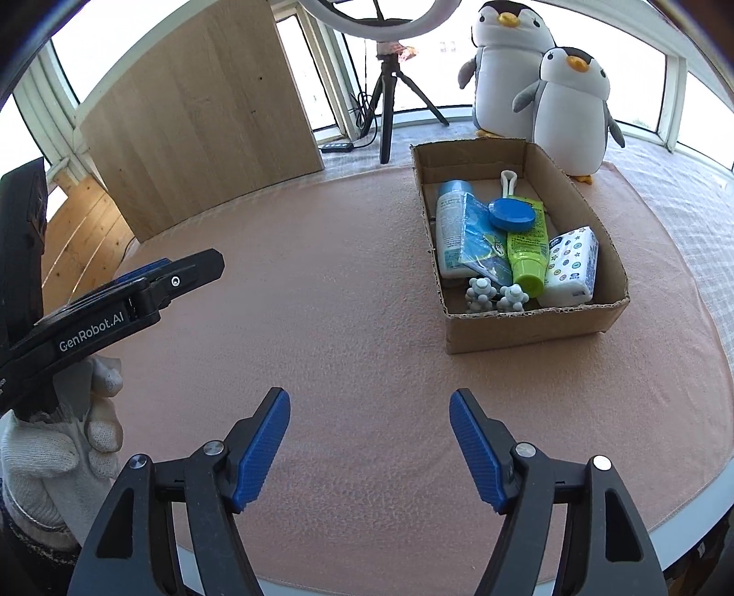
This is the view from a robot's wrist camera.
Q1. Find the depth of the box at pixel [532, 328].
A1. About 18 centimetres

Q2. What's the camera's distance to the spot at [574, 357]?
A2. About 20 centimetres

Q3. How much further away from here is the spot at [480, 115] than the spot at [423, 257]?
A3. About 9 centimetres

Q4. Report the depth value at the table at pixel [349, 321].
A4. About 27 centimetres

Q5. How far is the box at pixel [532, 328] from the table at pixel [349, 321]?
A5. About 17 centimetres

Q6. If you measured from the camera, how much farther would the spot at [267, 256] be than the spot at [319, 329]?
A6. About 8 centimetres

Q7. From the camera's point of view, which is nearer: the spot at [287, 507] or the spot at [186, 243]?
A7. The spot at [287, 507]

